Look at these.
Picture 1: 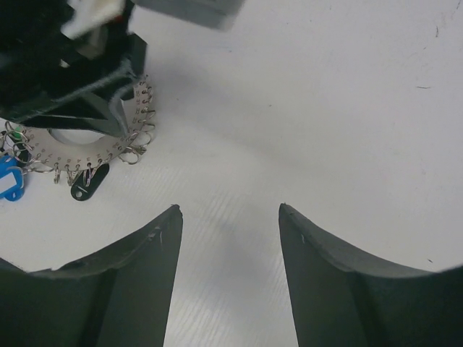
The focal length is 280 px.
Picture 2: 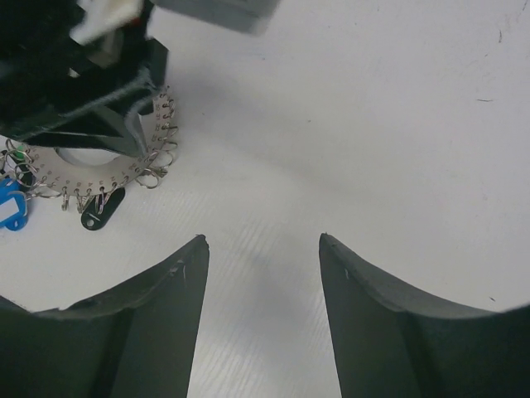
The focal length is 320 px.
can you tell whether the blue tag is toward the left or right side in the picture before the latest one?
left
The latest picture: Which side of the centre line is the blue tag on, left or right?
left
